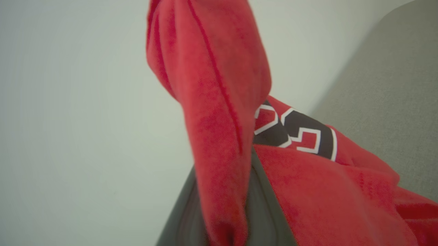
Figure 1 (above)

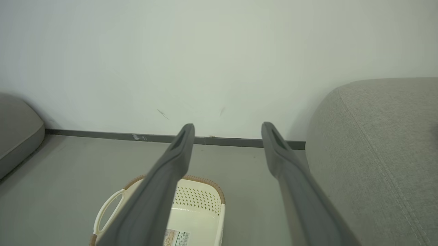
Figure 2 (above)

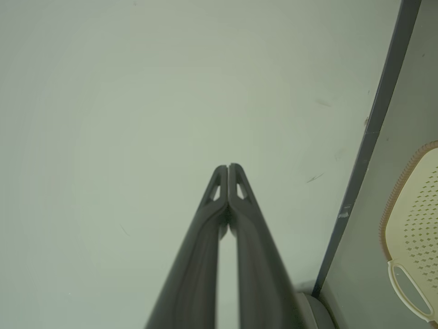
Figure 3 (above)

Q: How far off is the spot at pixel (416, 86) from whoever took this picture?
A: Around 45.0 centimetres.
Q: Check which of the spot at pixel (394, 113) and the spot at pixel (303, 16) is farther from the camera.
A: The spot at pixel (394, 113).
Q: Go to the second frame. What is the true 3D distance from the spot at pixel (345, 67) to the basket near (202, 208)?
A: Around 54.3 centimetres.
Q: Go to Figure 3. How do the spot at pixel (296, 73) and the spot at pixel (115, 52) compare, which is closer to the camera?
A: The spot at pixel (115, 52).
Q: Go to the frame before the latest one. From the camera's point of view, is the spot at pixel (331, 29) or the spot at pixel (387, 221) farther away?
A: The spot at pixel (331, 29).
